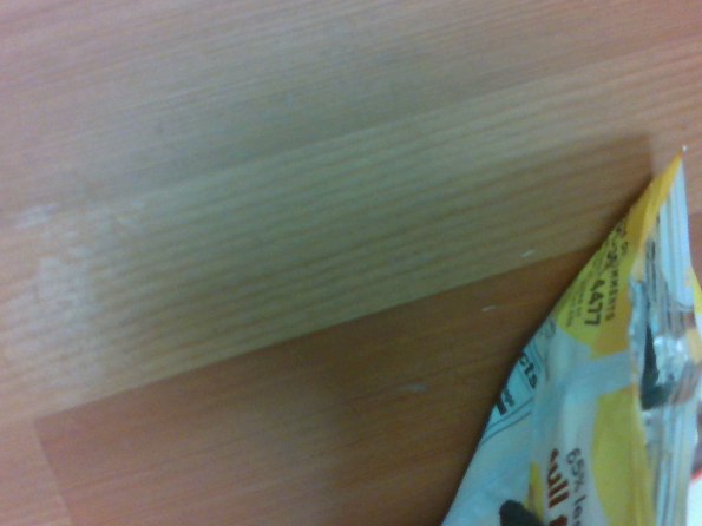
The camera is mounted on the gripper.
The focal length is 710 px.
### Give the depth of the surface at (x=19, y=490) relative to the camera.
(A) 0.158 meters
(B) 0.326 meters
A

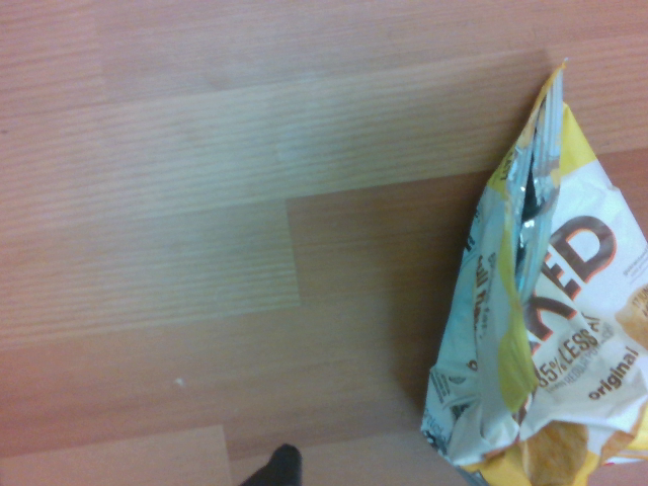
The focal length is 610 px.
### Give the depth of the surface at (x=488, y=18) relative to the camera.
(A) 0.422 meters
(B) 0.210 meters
B

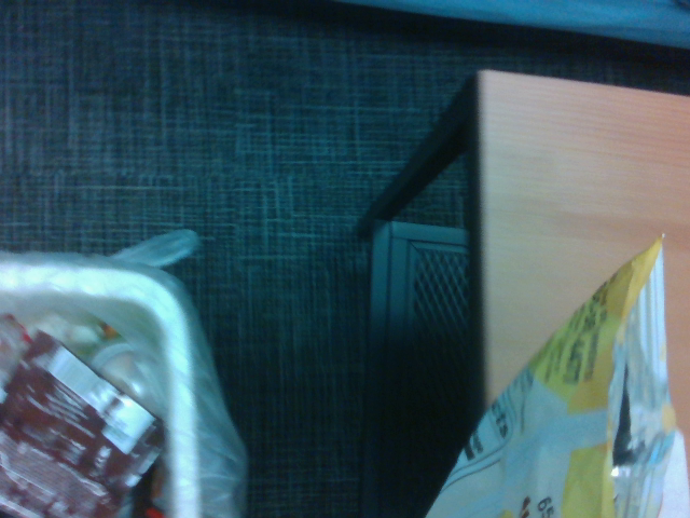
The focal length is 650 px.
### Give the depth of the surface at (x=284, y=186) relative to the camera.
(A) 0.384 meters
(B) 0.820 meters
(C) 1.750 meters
B

